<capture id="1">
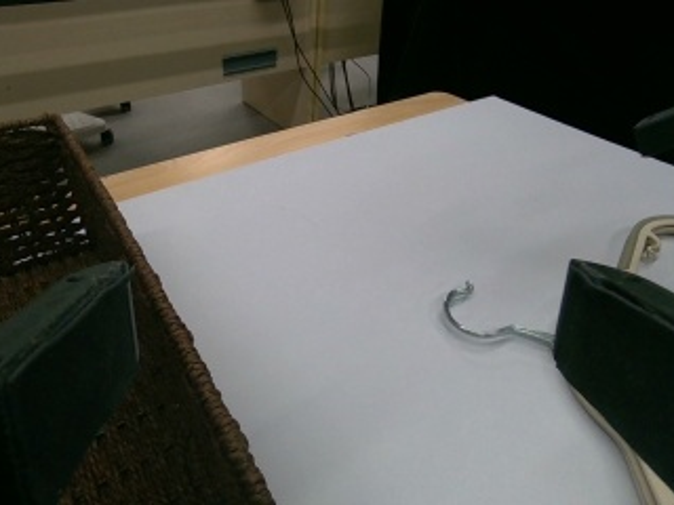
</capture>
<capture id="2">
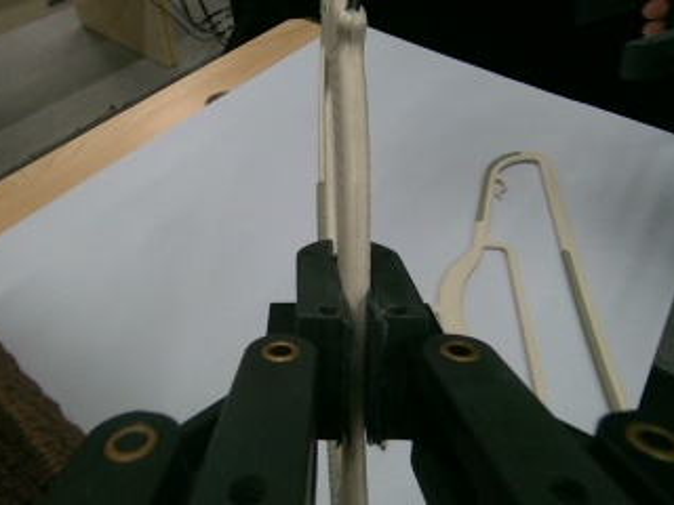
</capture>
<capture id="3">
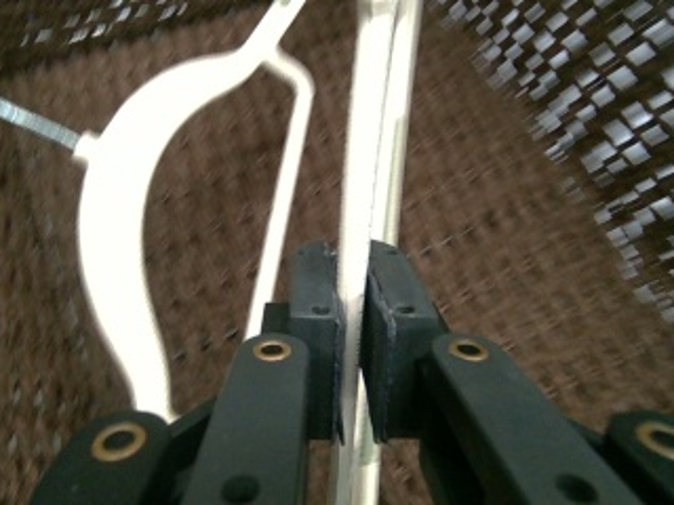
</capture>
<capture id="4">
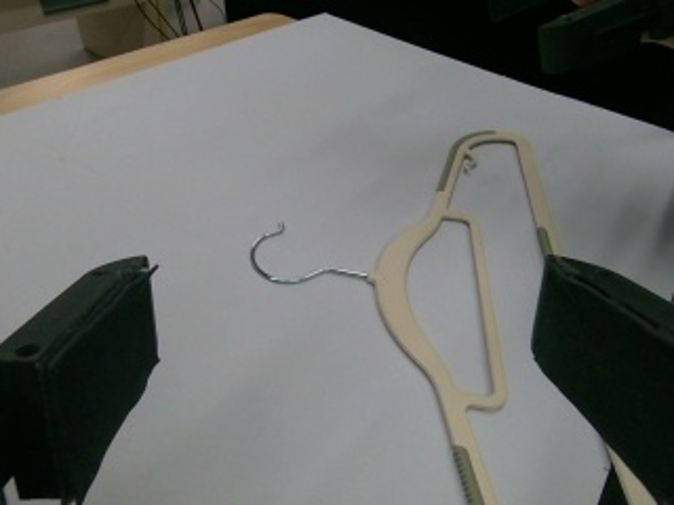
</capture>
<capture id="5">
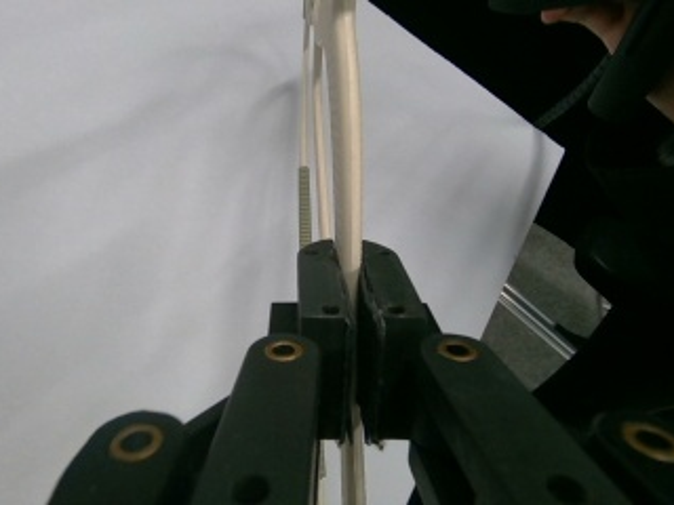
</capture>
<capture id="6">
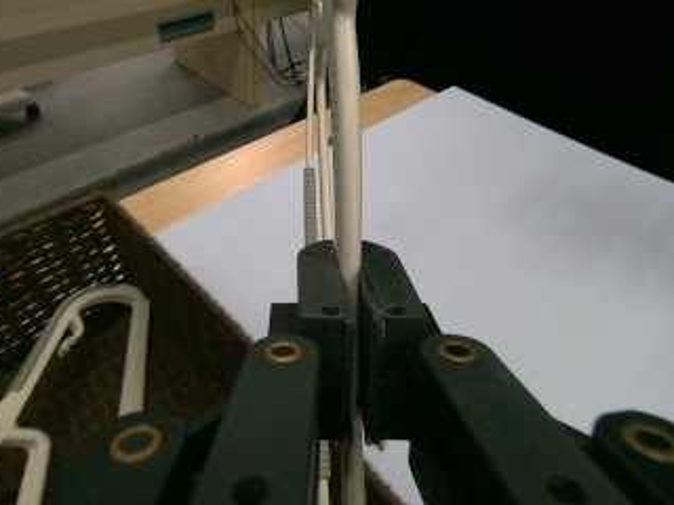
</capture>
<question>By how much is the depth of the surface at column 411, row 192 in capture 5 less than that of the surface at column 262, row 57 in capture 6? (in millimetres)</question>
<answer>1477 millimeters.</answer>
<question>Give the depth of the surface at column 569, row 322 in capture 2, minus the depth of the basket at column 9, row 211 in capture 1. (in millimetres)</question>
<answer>56 millimeters.</answer>
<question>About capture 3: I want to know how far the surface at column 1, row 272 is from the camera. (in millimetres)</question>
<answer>155 millimeters.</answer>
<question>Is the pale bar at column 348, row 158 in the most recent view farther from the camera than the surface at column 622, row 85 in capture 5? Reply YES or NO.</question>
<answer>NO.</answer>
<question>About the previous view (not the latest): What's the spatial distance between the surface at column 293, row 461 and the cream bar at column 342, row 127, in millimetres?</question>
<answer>60 millimeters.</answer>
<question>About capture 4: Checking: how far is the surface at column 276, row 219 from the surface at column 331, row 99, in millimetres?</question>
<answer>194 millimeters.</answer>
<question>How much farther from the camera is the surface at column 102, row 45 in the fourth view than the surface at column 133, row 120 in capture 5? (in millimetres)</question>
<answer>1525 millimeters.</answer>
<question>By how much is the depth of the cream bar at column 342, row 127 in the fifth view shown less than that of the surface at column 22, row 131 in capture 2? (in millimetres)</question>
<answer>1299 millimeters.</answer>
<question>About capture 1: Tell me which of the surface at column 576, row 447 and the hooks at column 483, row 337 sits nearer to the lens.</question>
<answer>The surface at column 576, row 447.</answer>
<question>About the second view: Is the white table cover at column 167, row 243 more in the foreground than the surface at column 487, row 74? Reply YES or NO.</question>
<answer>YES.</answer>
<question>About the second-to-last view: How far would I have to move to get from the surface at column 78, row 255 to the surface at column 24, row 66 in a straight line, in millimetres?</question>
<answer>124 millimeters.</answer>
